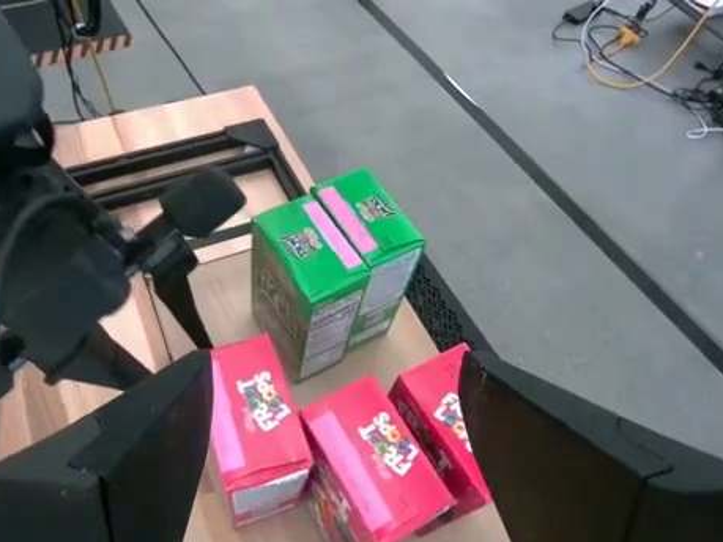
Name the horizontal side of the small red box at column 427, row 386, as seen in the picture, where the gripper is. Left.
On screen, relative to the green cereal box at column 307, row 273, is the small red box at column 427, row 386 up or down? Down.
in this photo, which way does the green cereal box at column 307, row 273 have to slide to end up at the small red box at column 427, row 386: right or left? Right.
